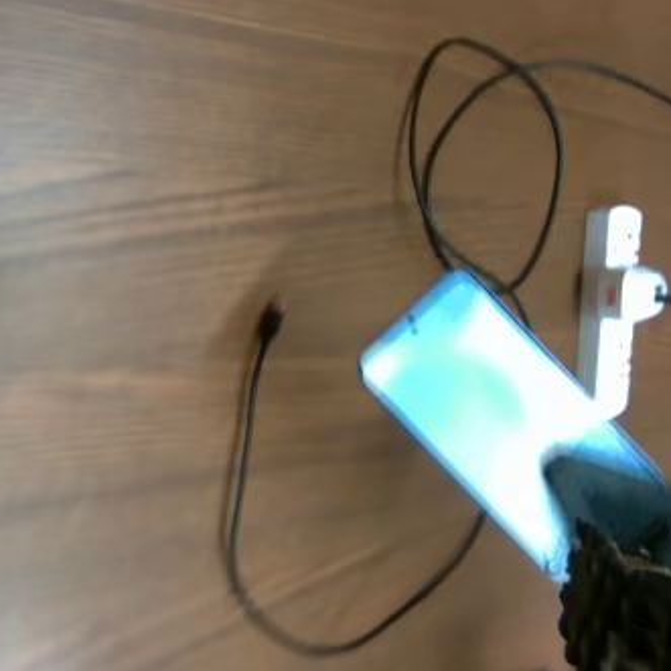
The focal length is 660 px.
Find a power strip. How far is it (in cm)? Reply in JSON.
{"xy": [621, 288], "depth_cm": 59.8}
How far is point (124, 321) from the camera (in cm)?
40.0
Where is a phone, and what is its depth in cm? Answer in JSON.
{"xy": [465, 374], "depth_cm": 32.7}
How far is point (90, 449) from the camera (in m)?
0.399
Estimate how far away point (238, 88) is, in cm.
42.2
